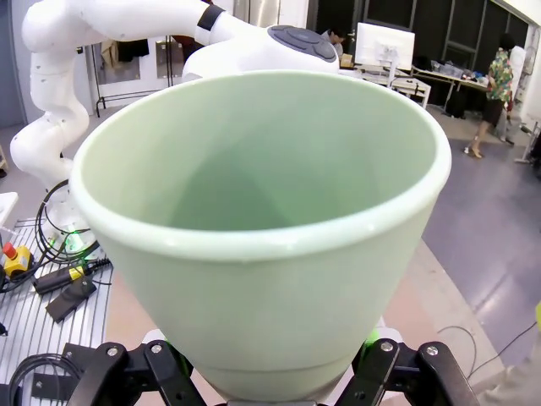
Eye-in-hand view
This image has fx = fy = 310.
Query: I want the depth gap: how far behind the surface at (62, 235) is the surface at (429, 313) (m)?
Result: ~0.78 m
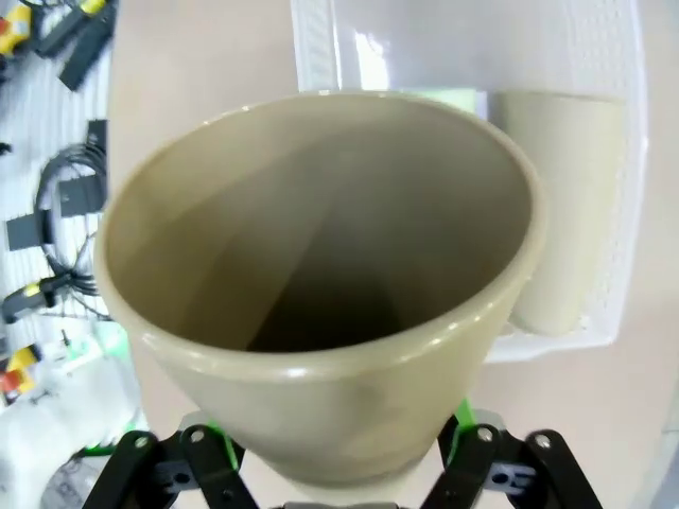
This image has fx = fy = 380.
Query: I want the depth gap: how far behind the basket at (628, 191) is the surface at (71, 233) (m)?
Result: ~0.32 m
